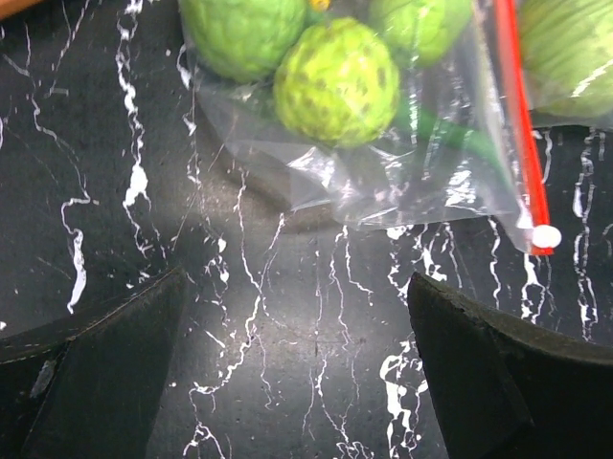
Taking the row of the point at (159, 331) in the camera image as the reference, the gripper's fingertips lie above it.
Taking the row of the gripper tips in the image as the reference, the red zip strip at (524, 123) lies above it.
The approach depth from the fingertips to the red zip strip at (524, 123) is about 14cm.
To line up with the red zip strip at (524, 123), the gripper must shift right.
